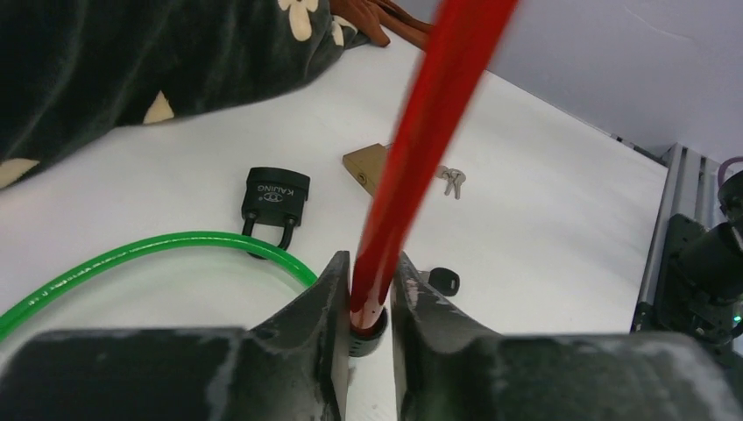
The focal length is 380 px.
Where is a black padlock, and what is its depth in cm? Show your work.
Pixel: (277, 188)
Opposite edges: (245, 198), (301, 214)
Span in the image = √((301 - 245)² + (214 - 198)²) = 58 px
Real span ≈ 5.1 cm
Distance = focal length · real span / span in the image = 380 · 5.1 / 58 = 33.4 cm
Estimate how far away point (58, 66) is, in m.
0.285
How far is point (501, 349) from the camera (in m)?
0.034
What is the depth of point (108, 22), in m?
0.298
